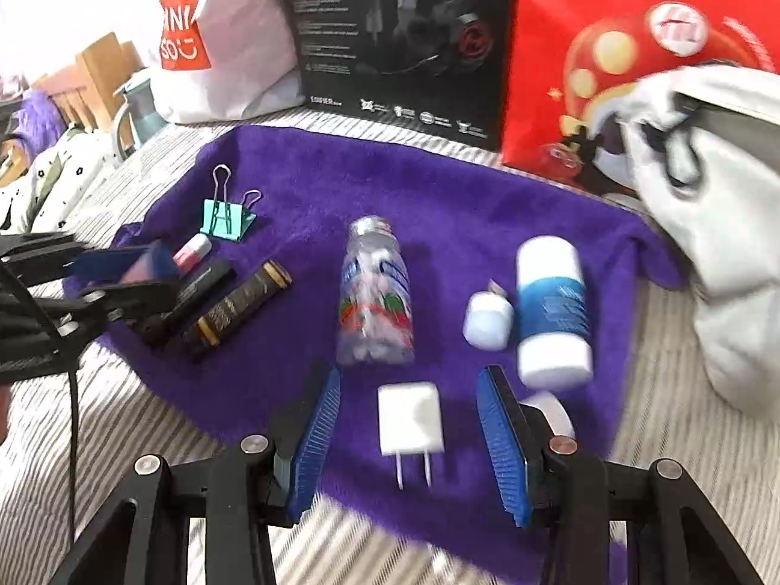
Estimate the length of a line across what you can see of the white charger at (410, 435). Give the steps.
Real size ≈ 2.8 cm
Edges: (378, 438), (443, 433)
Size in pixels = √((443 - 378)² + (438 - 433)²) = 65 px
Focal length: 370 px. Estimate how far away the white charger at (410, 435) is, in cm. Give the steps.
Distance = focal length × real size / size in pixels = 370 × 2.8 / 65 = 15.9 cm
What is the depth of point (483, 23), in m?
0.216
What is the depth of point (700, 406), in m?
0.165
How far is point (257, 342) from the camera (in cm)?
20.5
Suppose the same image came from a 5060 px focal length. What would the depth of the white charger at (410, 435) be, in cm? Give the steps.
Distance = focal length × real size / size in pixels = 5060 × 2.8 / 65 = 218.0 cm
